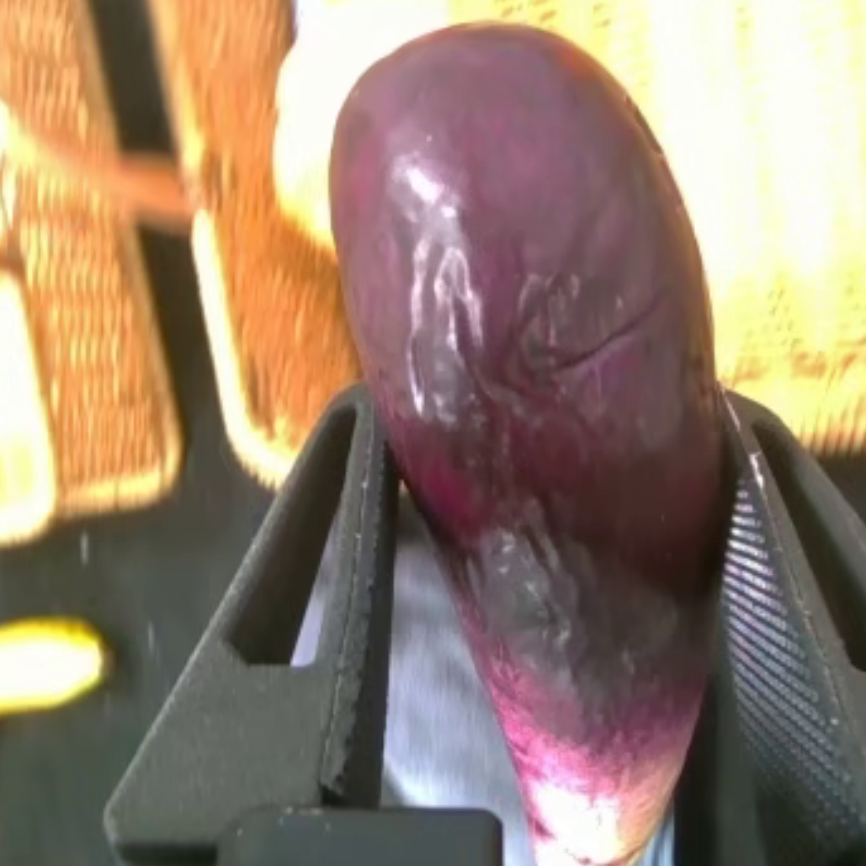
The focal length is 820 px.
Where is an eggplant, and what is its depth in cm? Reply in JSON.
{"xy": [523, 276], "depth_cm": 8.8}
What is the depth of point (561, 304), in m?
0.089
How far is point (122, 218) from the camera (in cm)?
34.5
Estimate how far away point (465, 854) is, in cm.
6.3
